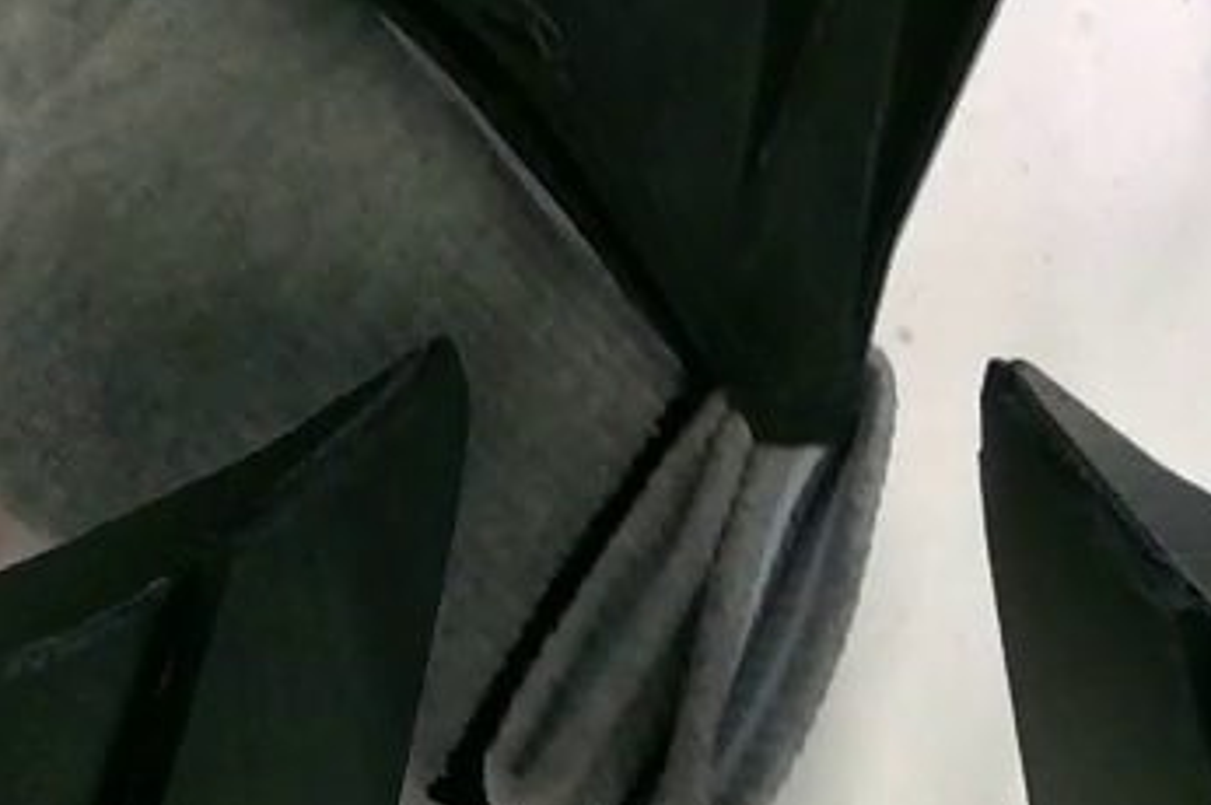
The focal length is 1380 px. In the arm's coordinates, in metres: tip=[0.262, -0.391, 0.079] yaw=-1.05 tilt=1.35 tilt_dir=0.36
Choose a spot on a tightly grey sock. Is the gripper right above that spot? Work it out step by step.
Tightly grey sock: pixel (43, 169)
Going straight down, the gripper lands at: (484, 493)
Error right in the image ≈ -0.065 m
Error up in the image ≈ 0.033 m
Image right, in the arm's axes = (cos(yaw), sin(yaw)) = (cos(-1.05), sin(-1.05)) = (0.498, -0.867)
Image up, in the arm's axes = (-sin(yaw), cos(yaw)) = (0.867, 0.498)
Move = error right × image right + error up × image up = -0.065 × (0.498, -0.867) + 0.033 × (0.867, 0.498) = (-0.004, 0.073) m
Goal = tip + move = (0.262, -0.391) + (-0.004, 0.073) = (0.258, -0.318) m
Length of the move = √((-0.004)² + 0.073²) = 0.073 m
Lined up (within 0.02 m)? 0.073 ≥ 0.02, so no
